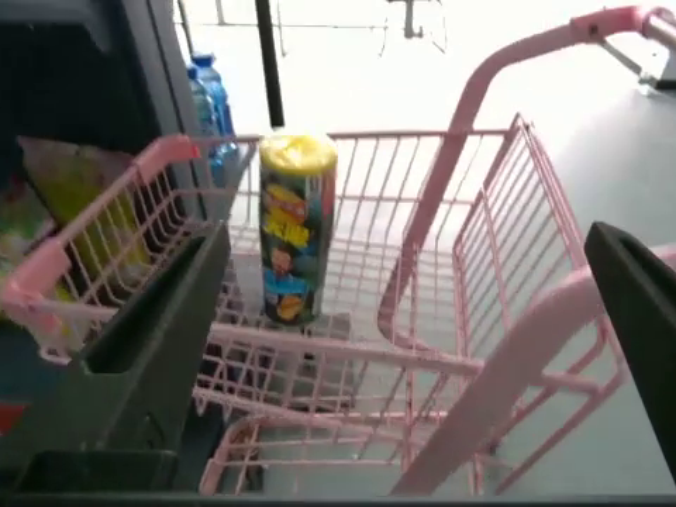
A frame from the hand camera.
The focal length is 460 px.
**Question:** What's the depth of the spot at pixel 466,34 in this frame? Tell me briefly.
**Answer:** Around 3.49 m.

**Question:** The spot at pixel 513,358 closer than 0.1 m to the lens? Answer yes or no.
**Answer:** No.

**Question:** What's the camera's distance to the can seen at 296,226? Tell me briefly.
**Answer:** Roughly 0.43 m.

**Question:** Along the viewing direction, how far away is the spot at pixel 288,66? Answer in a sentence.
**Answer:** I'd estimate 3.05 m.

